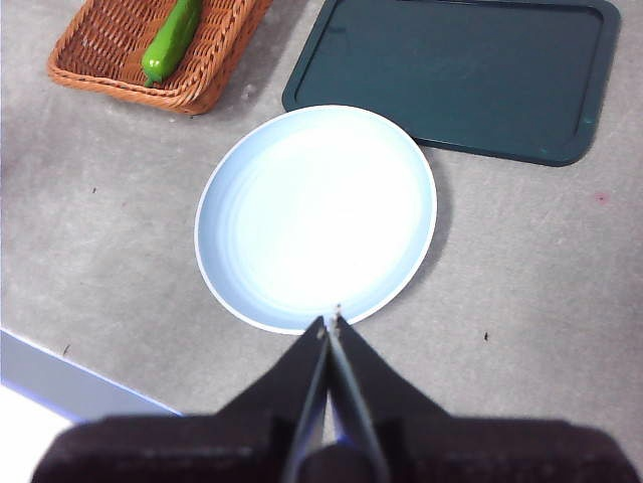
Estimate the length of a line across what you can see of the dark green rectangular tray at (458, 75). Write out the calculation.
Actual span ≈ 26.9 cm
Opposite edges: (306, 40), (606, 88)
Span in pixels = sqrt((606 - 306)^2 + (88 - 40)^2) = 304 px
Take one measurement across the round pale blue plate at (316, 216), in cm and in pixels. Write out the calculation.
Actual span ≈ 19.8 cm
Opposite edges: (195, 242), (436, 194)
Span in pixels = sqrt((436 - 195)^2 + (242 - 194)^2) = 246 px
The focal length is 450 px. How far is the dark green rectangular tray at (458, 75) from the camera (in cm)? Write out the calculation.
Distance = focal length * actual span / span in pixels = 450 * 26.9 / 304 = 39.8 cm
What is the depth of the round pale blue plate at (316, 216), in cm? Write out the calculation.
Distance = focal length * actual span / span in pixels = 450 * 19.8 / 246 = 36.2 cm
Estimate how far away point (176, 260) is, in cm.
40.1
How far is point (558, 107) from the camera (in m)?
0.361
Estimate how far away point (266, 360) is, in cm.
34.8
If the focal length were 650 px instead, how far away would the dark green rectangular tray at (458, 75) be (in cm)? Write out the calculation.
Distance = focal length * actual span / span in pixels = 650 * 26.9 / 304 = 57.5 cm
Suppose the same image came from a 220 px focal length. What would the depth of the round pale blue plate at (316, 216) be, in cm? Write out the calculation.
Distance = focal length * actual span / span in pixels = 220 * 19.8 / 246 = 17.7 cm
